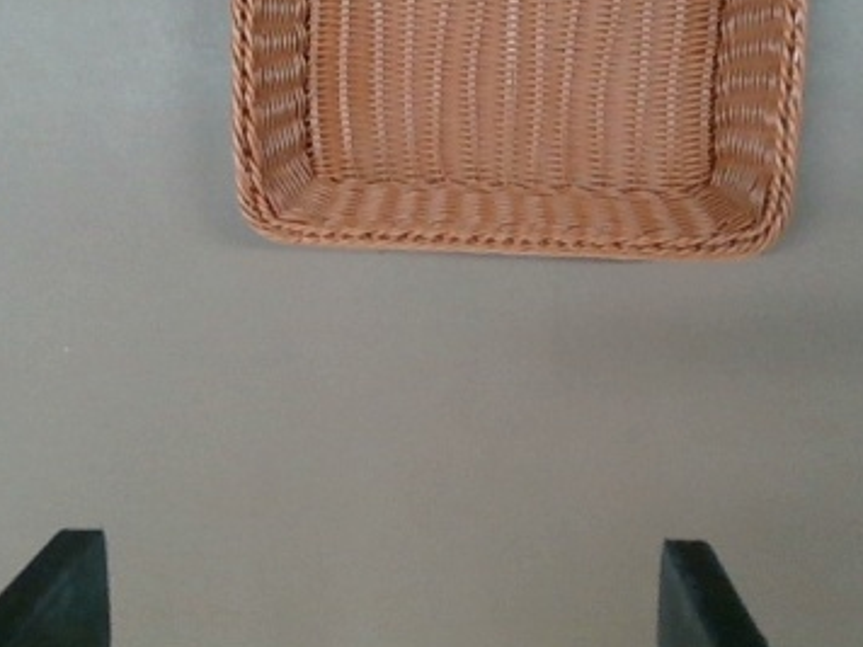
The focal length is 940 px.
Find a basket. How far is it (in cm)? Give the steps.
Pixel: (510, 44)
Edges: (235, 39), (804, 55)
Size in the image = √((804 − 235)² + (55 − 39)²) = 569 px
True size ≈ 34.2 cm
Distance = focal length × true size / size in the image = 940 × 34.2 / 569 = 56.5 cm
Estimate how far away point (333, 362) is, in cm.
66.4
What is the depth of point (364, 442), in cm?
67.2
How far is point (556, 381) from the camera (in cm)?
66.0
